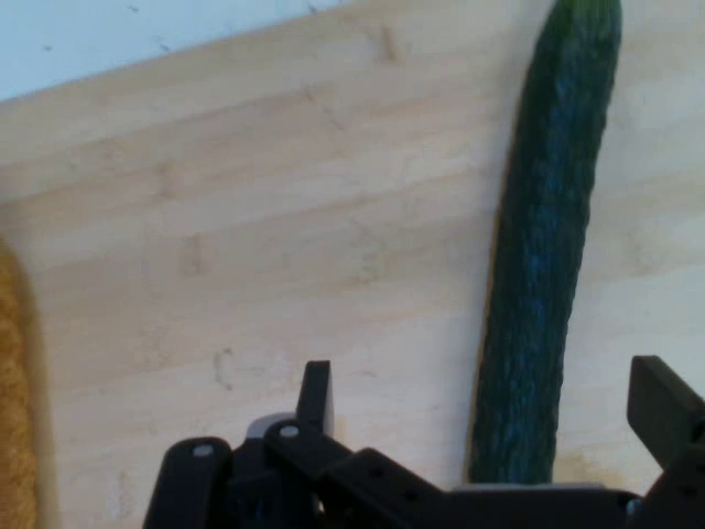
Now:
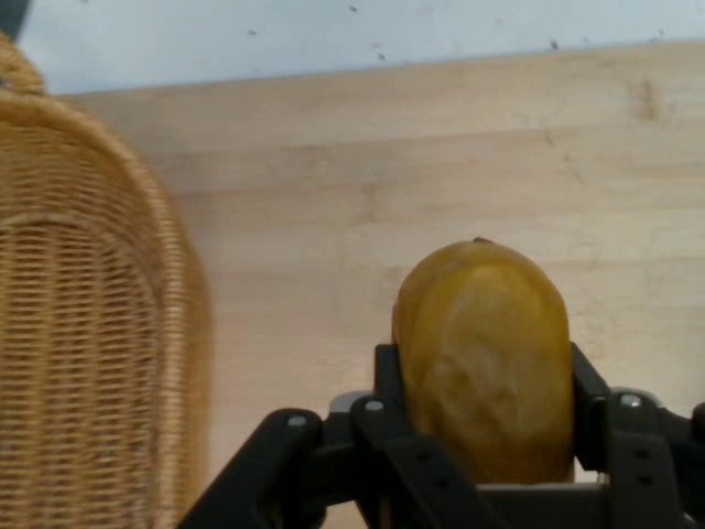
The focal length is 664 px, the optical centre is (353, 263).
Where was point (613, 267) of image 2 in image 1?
[375, 198]
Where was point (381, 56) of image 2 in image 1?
[164, 46]
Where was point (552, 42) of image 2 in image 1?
[310, 7]
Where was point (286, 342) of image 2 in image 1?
[106, 322]
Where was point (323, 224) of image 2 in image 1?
[125, 209]
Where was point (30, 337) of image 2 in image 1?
out of view
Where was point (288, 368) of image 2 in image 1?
[110, 345]
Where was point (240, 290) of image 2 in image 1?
[59, 284]
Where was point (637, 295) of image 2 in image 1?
[397, 219]
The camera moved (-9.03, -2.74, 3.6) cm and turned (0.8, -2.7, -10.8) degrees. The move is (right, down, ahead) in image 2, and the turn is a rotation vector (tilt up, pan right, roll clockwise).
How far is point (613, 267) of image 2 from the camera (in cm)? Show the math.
In image 1: (375, 198)
Lens distortion: small
Corrected for the turn = (375, 198) rotated by (-0.8, 2.7, 10.8) degrees = (417, 215)
Shift in x = 417 - 613 = -196 px
Pixels from centre = 417 - 353 = 64 px
Depth = (focal length · move right - pixels from centre · move ahead) / shift = (664 · (-9.03) - 64 · 3.6) / (-196) = (-5995.92 - 230.4) / (-196) = -6226.32 / (-196) = 31.8 cm
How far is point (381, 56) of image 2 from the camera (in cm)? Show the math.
In image 1: (164, 46)
Lens distortion: small
Corrected for the turn = (164, 46) rotated by (-0.8, 2.7, 10.8) degrees = (240, 30)
Shift in x = 240 - 381 = -141 px
Pixels from centre = 240 - 353 = -113 px
Depth = (focal length · move right - pixels from centre · move ahead) / shift = (664 · (-9.03) - (-113) · 3.6) / (-141) = (-5995.92 - (-406.8)) / (-141) = -5589.12 / (-141) = 39.6 cm
